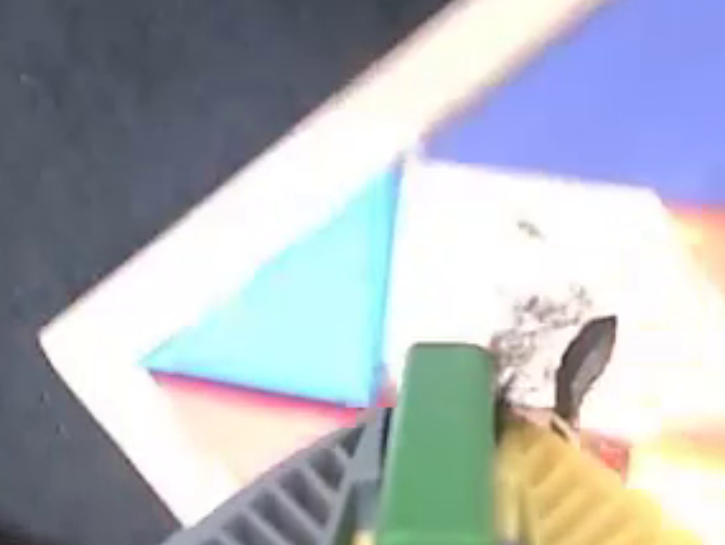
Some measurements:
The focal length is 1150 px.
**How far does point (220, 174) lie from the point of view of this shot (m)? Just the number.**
0.163

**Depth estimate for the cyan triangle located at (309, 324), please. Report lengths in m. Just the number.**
0.165

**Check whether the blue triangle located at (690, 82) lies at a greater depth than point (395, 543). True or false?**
True

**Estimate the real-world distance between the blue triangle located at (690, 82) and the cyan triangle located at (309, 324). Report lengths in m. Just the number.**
0.062

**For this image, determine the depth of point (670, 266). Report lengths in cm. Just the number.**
15.2

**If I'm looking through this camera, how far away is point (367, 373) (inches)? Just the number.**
6.5

